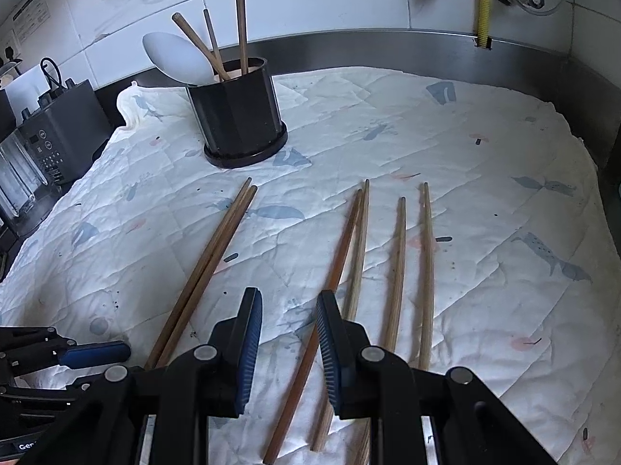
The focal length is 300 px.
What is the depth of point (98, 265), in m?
0.278
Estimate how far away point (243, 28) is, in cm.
23.4
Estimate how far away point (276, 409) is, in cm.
15.6
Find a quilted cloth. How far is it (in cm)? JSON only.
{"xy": [532, 298], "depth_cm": 16.2}
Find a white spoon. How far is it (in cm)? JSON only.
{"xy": [171, 53], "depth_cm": 22.3}
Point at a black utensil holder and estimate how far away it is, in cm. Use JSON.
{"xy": [243, 128], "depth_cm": 33.0}
